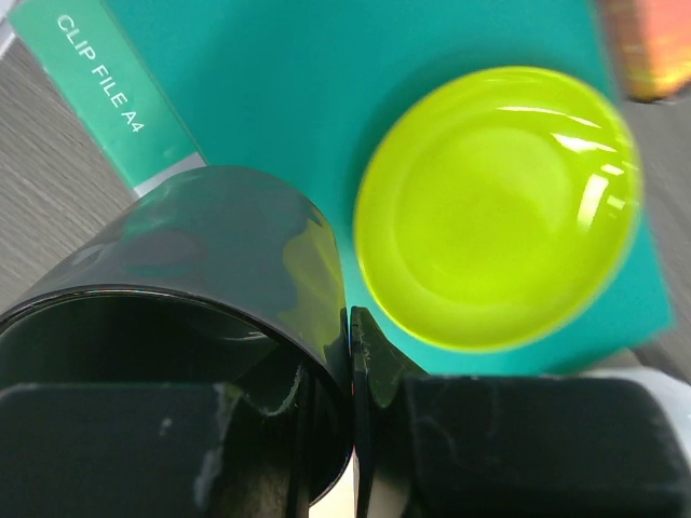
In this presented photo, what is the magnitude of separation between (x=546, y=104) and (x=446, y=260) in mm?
92

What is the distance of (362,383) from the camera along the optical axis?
8.4cm

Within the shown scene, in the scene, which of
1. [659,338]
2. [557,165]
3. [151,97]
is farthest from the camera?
[659,338]

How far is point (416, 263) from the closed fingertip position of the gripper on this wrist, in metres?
0.10

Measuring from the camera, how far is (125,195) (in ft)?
0.74

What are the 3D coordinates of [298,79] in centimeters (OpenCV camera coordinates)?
(-2.3, -8.7, 20.2)

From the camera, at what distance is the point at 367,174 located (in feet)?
0.69

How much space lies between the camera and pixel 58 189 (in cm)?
22.3

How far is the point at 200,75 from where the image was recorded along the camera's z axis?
19.7cm

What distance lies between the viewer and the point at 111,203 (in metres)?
0.23

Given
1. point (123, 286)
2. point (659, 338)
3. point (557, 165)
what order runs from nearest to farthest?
point (123, 286) → point (557, 165) → point (659, 338)

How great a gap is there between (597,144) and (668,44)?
1.90 inches

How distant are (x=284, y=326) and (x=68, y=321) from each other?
0.07 meters

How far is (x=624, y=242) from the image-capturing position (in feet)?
0.74

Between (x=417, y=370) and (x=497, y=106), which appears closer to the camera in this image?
(x=417, y=370)

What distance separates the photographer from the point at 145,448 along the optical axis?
0.03 m

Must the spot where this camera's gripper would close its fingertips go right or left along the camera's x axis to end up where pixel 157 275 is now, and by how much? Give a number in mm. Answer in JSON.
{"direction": "left", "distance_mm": 37}

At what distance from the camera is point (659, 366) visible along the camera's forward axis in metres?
0.29

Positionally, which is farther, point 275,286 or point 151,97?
point 151,97

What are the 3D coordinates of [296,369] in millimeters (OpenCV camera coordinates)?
(-11, 23, 90)

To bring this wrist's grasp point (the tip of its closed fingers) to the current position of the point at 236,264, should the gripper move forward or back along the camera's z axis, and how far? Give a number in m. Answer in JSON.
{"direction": "back", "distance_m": 0.048}

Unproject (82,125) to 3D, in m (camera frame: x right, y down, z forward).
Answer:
(-0.131, -0.068, 0.209)

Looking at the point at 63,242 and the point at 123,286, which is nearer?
the point at 123,286

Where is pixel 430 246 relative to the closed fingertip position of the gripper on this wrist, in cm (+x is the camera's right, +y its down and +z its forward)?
(4.9, -2.6, 8.3)

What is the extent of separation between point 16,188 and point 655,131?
1.129ft

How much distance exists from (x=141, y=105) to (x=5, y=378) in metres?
0.14

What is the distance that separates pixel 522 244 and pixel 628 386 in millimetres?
215
